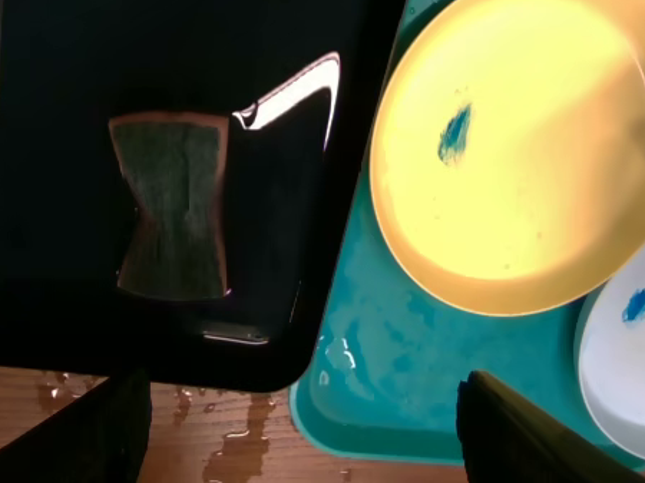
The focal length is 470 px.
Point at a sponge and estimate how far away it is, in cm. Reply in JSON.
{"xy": [174, 204], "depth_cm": 22.1}
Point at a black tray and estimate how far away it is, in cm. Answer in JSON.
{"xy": [48, 53], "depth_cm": 21.7}
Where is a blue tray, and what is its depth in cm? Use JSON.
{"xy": [392, 354], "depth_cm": 29.5}
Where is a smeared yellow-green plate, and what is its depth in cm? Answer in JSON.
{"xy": [535, 154], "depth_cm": 26.6}
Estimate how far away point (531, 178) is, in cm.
27.0
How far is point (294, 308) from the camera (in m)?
0.270
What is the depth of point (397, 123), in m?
0.248
